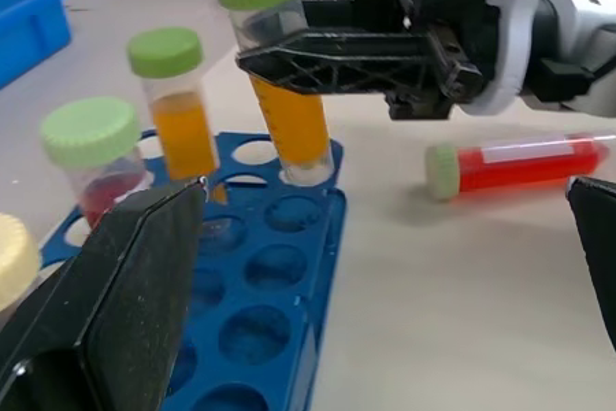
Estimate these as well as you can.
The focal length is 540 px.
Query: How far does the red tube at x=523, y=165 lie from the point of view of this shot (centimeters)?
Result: I'd estimate 31.6 cm.
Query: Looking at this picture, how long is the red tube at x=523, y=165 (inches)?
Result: 4.3 in or so.
